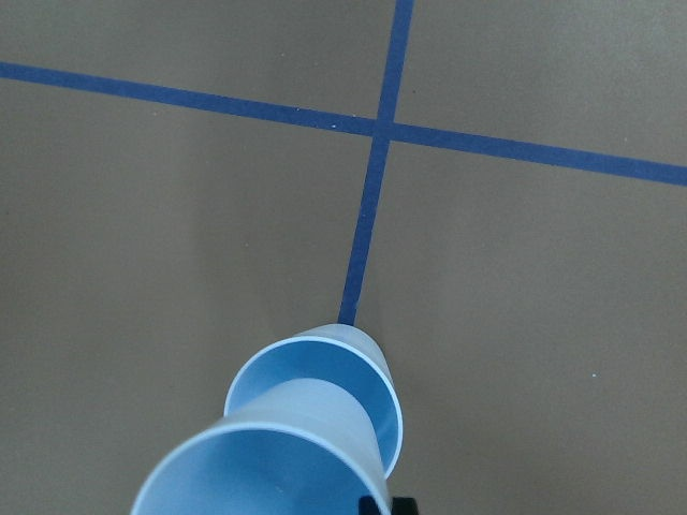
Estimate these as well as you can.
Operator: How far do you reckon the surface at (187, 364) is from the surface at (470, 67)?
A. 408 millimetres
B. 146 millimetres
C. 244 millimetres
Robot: C. 244 millimetres
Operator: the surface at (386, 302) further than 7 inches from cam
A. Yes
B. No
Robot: A. Yes
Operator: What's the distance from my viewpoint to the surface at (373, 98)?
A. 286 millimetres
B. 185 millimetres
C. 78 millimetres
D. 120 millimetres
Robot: A. 286 millimetres
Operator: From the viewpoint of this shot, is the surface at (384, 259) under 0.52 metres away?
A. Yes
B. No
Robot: A. Yes
